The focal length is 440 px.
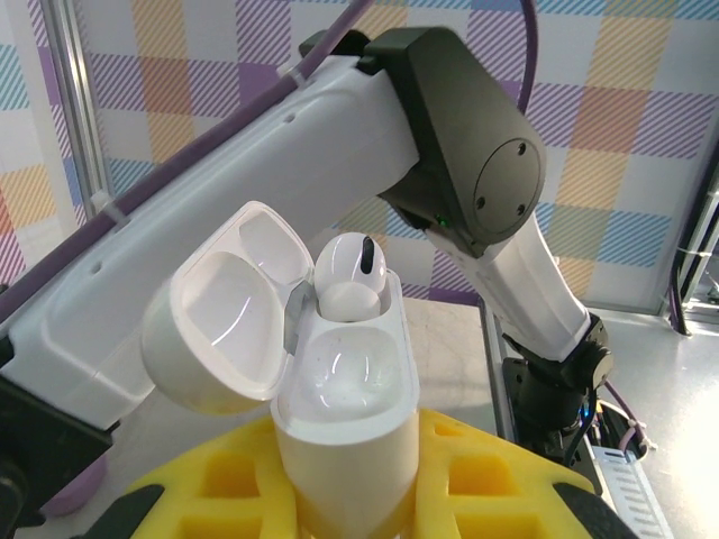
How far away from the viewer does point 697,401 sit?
0.53 meters

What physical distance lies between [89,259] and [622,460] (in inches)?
20.10

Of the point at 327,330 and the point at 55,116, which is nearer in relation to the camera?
the point at 327,330

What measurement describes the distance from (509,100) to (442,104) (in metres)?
0.04

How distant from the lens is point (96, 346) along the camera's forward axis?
0.516 feet

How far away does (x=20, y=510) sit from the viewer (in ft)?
0.52

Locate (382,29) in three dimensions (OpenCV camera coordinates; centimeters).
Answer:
(4.3, -35.6, 64.6)

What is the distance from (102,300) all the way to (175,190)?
5.0 centimetres

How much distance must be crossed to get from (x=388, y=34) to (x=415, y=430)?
170 mm

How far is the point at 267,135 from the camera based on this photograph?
0.567ft

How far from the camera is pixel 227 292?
0.215 ft

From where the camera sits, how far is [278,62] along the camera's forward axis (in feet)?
2.28

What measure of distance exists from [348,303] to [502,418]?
0.47m

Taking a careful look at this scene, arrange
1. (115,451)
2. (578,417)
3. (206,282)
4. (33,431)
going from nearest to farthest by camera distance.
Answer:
1. (206,282)
2. (33,431)
3. (115,451)
4. (578,417)

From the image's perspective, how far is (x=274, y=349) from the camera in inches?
2.59

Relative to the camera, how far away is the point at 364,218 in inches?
30.40

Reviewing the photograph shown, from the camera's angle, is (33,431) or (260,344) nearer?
(260,344)

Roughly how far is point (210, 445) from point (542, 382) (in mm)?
444

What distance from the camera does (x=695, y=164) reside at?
2.095 ft

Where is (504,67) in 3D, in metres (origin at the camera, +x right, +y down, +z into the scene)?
(0.221, -0.296, 0.638)

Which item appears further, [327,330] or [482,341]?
[482,341]

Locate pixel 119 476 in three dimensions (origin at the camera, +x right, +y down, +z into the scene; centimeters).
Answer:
(-21.2, 18.7, 39.6)

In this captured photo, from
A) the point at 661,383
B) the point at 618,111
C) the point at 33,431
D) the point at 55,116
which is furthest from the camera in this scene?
the point at 55,116
